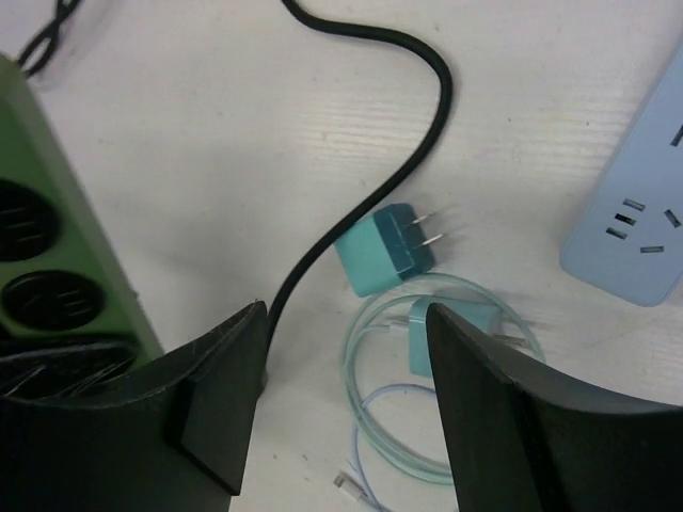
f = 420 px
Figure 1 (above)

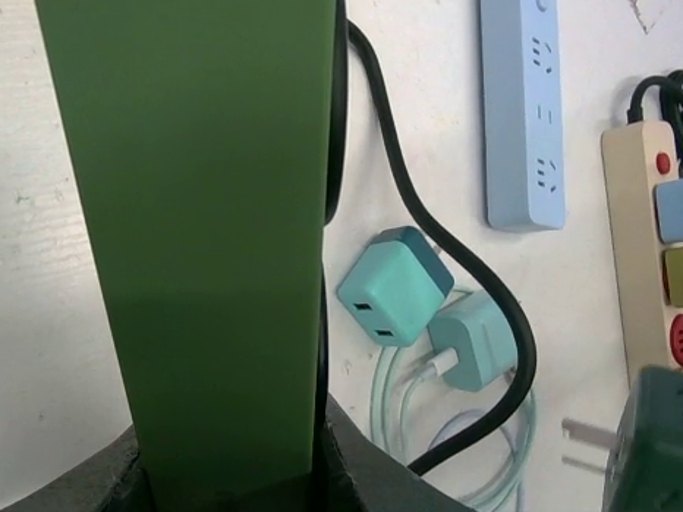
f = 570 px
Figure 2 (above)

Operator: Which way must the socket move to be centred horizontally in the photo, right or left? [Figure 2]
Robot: left
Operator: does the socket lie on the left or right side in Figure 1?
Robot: right
